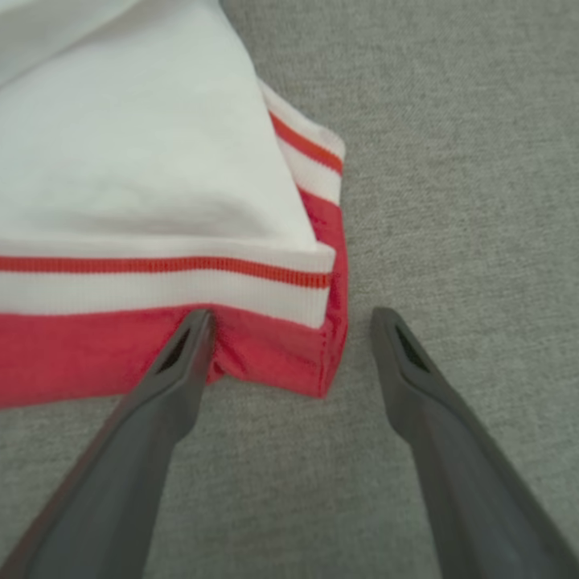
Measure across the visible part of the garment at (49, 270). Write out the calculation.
Real size ≈ 8.3 cm
Opposite edges: (32, 69), (61, 398)
Apparent size = √((61 - 32)² + (398 - 69)²) = 330 px
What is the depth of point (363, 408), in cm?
9.9
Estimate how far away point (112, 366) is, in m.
0.093
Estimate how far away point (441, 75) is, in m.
0.123
